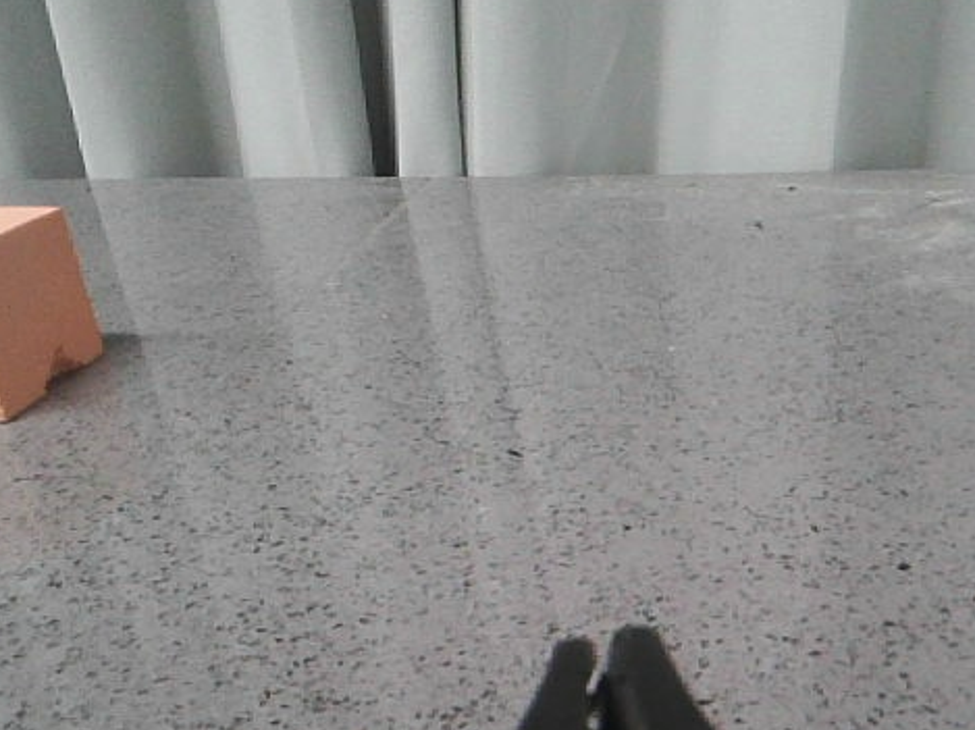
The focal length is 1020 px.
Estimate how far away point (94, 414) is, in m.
0.365
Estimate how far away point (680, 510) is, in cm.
29.5
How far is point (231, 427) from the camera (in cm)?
35.3
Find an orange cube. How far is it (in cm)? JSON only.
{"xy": [11, 306], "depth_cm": 36.0}
